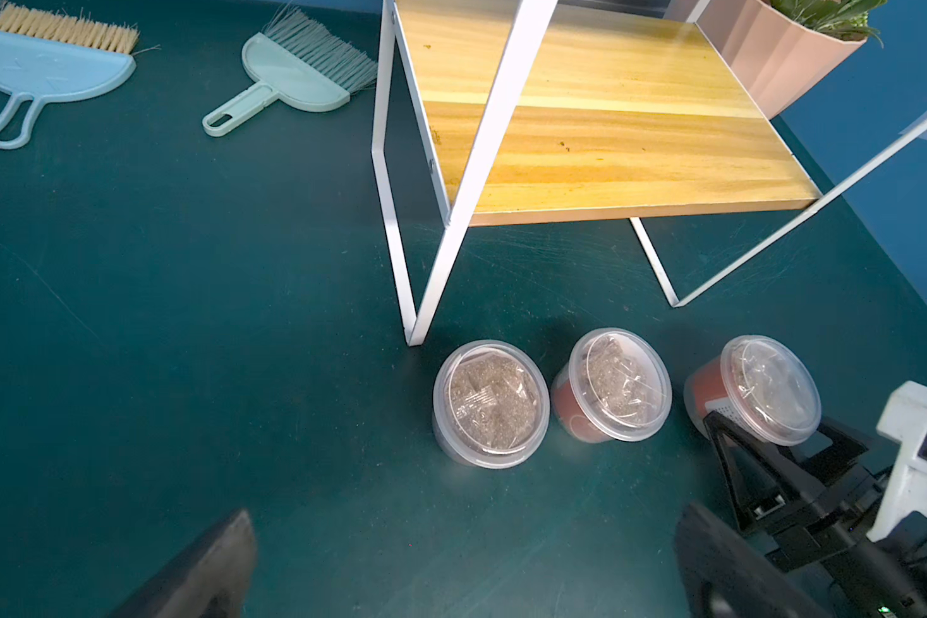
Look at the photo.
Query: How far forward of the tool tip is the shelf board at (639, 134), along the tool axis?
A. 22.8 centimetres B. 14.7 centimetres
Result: A
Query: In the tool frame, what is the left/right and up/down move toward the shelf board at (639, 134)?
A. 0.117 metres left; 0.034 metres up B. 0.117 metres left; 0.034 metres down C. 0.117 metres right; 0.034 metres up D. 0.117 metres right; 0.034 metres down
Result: C
